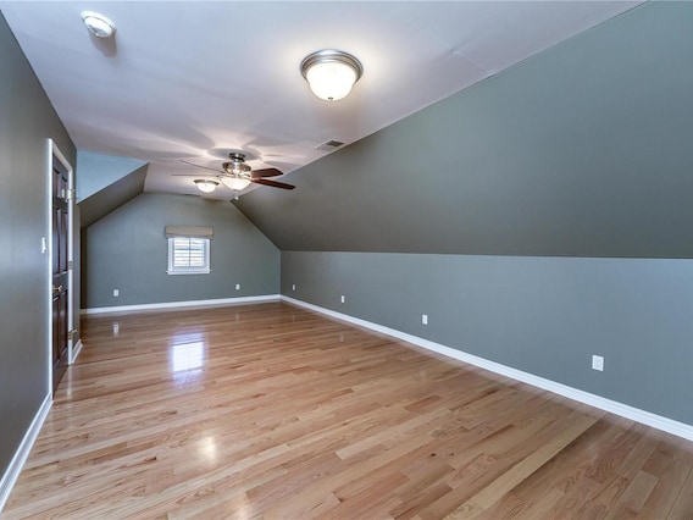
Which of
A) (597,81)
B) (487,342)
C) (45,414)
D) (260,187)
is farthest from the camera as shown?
(260,187)

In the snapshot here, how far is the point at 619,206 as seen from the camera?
2248 millimetres

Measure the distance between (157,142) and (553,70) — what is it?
3.40 metres

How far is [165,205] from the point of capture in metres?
6.35

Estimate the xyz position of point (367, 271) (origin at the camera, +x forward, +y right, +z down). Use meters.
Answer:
(5.19, 0.34, 0.19)

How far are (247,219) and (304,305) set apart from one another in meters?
2.42

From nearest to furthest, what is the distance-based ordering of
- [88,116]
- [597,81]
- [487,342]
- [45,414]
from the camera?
[597,81]
[45,414]
[88,116]
[487,342]

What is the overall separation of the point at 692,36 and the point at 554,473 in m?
2.25

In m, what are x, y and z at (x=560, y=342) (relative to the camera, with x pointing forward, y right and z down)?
(2.93, 1.94, 0.75)

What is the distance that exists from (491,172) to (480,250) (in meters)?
1.14

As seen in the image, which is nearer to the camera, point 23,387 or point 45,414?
point 23,387

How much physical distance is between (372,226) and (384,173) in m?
1.10

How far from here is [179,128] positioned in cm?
287

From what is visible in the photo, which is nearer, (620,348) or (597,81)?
(597,81)

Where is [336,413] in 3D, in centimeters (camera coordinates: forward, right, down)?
(245, -8, 118)

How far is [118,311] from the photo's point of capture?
19.4 feet

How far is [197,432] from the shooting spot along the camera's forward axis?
215 centimetres

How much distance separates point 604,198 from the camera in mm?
2257

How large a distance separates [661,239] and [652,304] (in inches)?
20.1

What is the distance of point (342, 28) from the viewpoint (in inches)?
63.2

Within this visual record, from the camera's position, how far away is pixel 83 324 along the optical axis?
5006 mm

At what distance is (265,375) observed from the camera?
10.4ft

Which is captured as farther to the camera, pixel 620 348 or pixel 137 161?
pixel 137 161
